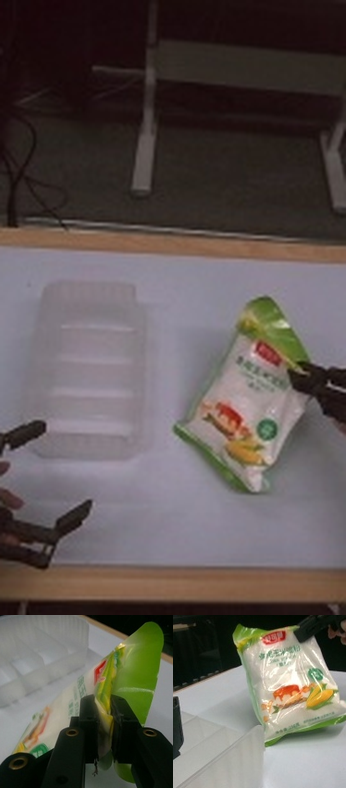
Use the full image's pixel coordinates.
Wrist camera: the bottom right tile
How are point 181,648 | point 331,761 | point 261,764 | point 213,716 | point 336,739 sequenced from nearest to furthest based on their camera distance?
1. point 261,764
2. point 331,761
3. point 336,739
4. point 213,716
5. point 181,648

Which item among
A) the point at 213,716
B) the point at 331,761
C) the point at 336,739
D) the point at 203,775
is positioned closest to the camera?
the point at 203,775

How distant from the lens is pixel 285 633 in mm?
329

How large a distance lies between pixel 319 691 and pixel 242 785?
18.2 cm

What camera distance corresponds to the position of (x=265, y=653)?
0.324 meters

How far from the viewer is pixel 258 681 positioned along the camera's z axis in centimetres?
31.5

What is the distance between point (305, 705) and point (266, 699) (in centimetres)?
5.9

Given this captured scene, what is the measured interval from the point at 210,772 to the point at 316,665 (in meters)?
0.240

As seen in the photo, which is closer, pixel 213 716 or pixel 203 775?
pixel 203 775

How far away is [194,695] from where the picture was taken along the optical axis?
0.505 m

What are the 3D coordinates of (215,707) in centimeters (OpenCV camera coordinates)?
(-9.5, 1.4, 43.2)

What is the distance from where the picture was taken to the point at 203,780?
0.142 metres

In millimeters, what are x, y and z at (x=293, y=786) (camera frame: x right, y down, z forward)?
(39, 97, 229)

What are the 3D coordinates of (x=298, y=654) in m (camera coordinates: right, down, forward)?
(0.063, -0.077, 0.324)

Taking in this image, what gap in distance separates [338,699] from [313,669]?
0.060 m

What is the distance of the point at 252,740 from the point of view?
0.179m

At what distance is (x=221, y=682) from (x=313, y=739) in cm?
35.8

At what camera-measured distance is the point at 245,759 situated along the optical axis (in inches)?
7.06

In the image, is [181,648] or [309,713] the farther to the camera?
[181,648]

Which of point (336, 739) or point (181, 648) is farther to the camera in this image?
point (181, 648)

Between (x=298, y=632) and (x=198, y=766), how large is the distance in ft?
0.804

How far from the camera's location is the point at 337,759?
26.0cm

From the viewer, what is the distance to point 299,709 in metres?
0.302
